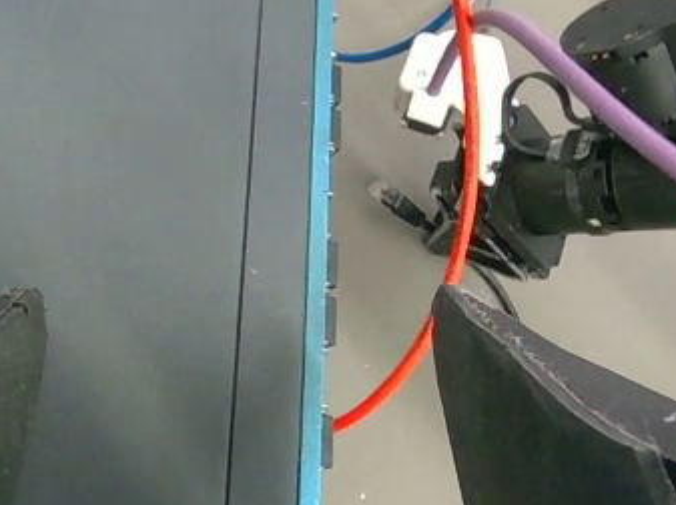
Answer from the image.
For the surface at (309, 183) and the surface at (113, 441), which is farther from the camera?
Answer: The surface at (309, 183) is deeper.
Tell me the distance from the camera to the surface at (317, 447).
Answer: I'd say 169 millimetres.
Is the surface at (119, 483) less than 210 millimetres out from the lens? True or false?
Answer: True.
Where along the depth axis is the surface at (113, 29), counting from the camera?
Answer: Looks like 174 millimetres.
